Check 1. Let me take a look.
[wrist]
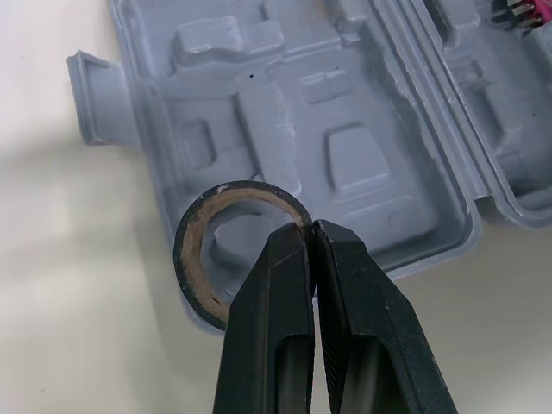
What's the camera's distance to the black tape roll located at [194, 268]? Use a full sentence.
The black tape roll located at [194, 268] appears at a camera distance of 9.0 cm.
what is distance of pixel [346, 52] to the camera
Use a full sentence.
The photo places pixel [346, 52] at a depth of 16.0 cm.
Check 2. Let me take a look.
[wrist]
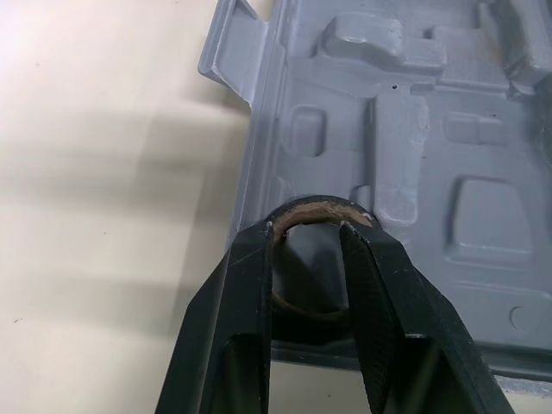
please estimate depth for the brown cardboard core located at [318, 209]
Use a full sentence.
The photo places the brown cardboard core located at [318, 209] at a depth of 10.8 cm.
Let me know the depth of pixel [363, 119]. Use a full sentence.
Pixel [363, 119] appears at a camera distance of 12.8 cm.
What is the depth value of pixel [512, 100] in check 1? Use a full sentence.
The camera's distance to pixel [512, 100] in check 1 comes out to 16.1 cm.
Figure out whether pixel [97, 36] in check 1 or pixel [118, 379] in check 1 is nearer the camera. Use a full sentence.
Between pixel [118, 379] in check 1 and pixel [97, 36] in check 1, the lens is nearest to pixel [118, 379] in check 1.
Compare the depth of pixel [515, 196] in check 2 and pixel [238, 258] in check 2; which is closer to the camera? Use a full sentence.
Out of pixel [515, 196] in check 2 and pixel [238, 258] in check 2, closest to the camera is pixel [238, 258] in check 2.
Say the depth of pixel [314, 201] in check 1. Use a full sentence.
The distance between the lens and pixel [314, 201] in check 1 is 14.4 cm.
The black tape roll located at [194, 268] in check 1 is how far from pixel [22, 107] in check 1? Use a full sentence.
The segment joining pixel [22, 107] in check 1 and the black tape roll located at [194, 268] in check 1 has a length of 13.3 cm.
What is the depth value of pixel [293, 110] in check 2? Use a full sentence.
Pixel [293, 110] in check 2 lies at roughly 12.8 cm from the camera.
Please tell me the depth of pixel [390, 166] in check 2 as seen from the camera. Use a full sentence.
The distance from the camera to pixel [390, 166] in check 2 is 11.5 cm.
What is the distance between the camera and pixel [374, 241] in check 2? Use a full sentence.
Measured from the camera, pixel [374, 241] in check 2 is 7.8 cm away.
